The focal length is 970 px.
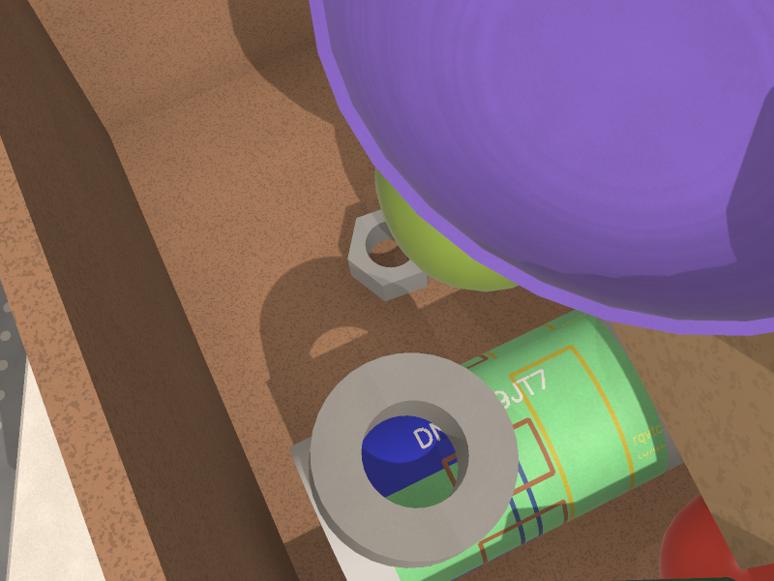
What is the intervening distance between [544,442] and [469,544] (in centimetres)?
4.8

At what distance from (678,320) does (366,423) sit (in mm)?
119

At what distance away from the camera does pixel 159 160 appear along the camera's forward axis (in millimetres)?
431

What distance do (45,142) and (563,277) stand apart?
0.13m

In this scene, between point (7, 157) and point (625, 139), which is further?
point (625, 139)

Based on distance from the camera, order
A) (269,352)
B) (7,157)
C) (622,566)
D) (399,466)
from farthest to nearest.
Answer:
(269,352), (622,566), (399,466), (7,157)

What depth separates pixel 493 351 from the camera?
0.34 metres

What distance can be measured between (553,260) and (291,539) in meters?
0.19

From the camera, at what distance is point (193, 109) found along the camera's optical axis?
0.44m

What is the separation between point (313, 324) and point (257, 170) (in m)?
0.08

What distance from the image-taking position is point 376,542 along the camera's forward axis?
27.6cm

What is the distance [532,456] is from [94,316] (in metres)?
0.16

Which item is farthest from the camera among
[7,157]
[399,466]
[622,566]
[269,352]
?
[269,352]

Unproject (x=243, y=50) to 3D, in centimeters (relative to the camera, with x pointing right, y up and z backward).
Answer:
(-6.4, 10.6, -43.0)

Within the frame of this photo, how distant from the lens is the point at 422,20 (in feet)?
0.81

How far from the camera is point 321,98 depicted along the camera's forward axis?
1.440ft

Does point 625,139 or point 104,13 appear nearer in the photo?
point 625,139

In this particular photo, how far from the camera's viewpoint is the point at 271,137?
43.3 cm

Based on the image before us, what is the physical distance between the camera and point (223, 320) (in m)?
0.40

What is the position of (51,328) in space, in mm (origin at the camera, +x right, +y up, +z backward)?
(-58, -7, -168)

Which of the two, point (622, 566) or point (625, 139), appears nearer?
point (625, 139)

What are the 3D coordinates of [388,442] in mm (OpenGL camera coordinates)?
(0, -49, -314)

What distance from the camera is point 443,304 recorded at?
15.67 inches
